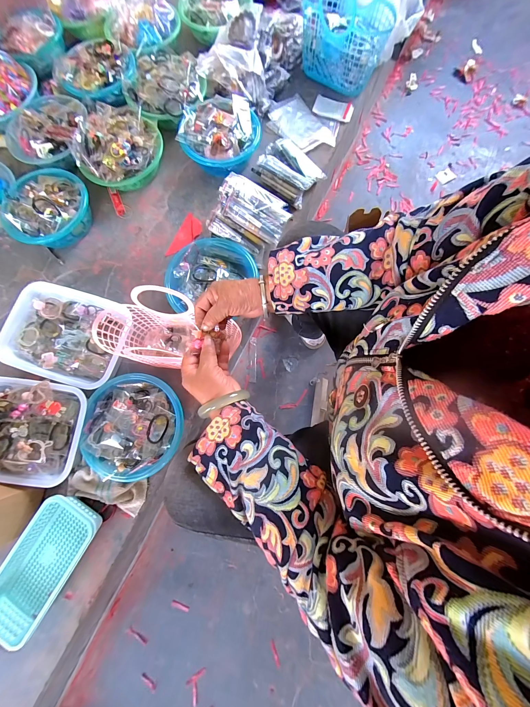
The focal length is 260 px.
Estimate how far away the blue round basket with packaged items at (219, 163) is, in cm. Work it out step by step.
Edge pixels: (184, 153), (260, 120)
True size ~ 23.9 cm
Apparent size = sqrt((260 - 184)**2 + (153 - 120)**2) = 83 px
Distance from the camera = focal length * true size / apparent size = 260 * 23.9 / 83 = 74.9 cm
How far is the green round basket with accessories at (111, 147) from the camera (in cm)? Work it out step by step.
Edge pixels: (70, 146), (163, 146)
True size ~ 26.5 cm
Apparent size = 163 - 70 = 93 px
Distance from the camera = focal length * true size / apparent size = 260 * 26.5 / 93 = 74.1 cm
